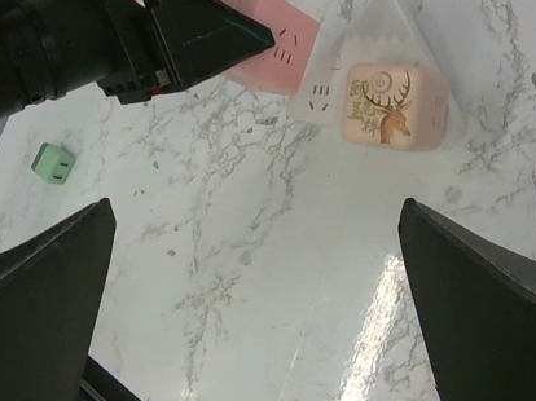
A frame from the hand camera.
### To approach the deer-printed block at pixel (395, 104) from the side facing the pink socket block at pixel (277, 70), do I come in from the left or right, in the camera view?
left

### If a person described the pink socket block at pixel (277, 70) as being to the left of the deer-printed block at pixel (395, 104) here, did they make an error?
no

